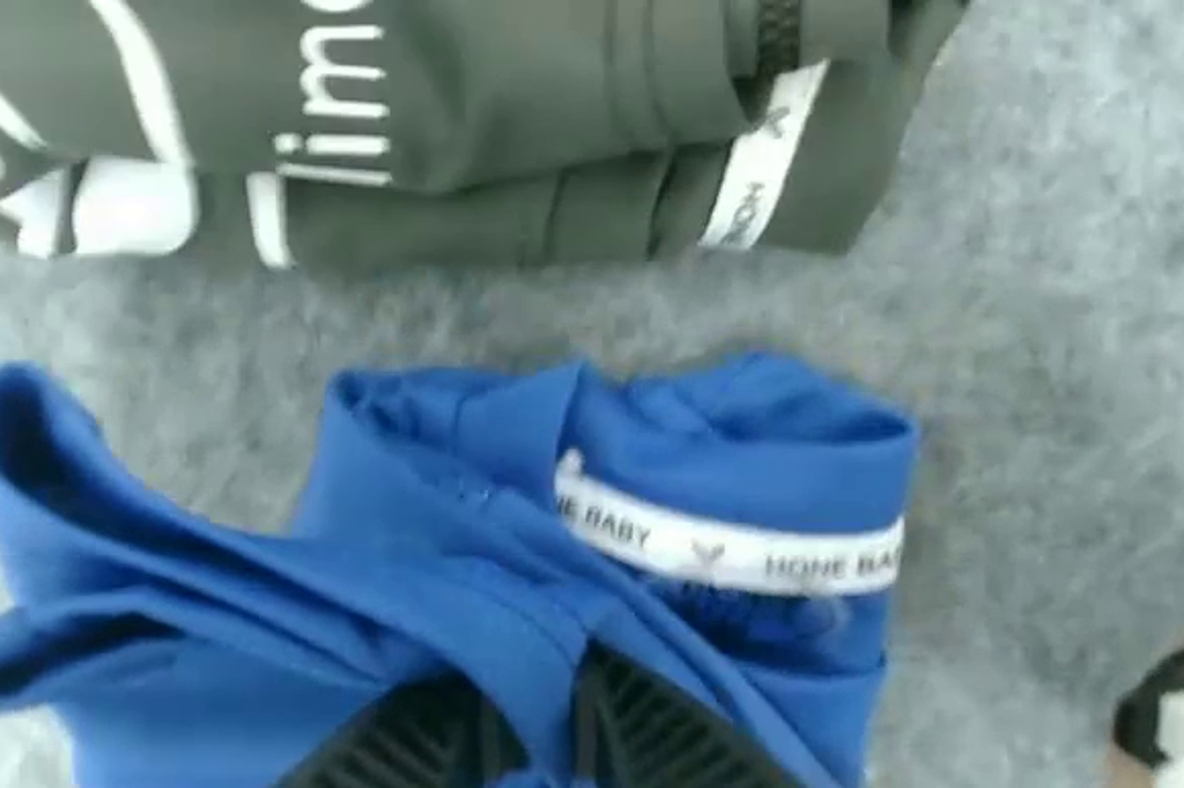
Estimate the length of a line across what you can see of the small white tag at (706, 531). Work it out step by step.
True size ≈ 5.8 cm
Endpoints: (555, 501), (897, 571)
Size in the image = √((897 - 555)² + (571 - 501)²) = 349 px
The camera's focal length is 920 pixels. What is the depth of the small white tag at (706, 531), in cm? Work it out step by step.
Depth = focal length × true size / size in the image = 920 × 5.8 / 349 = 15.3 cm
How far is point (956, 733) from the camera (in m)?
0.178
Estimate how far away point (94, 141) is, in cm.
15.2
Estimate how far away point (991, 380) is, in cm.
16.8
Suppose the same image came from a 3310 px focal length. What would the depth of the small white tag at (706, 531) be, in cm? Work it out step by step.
Depth = focal length × true size / size in the image = 3310 × 5.8 / 349 = 55.0 cm
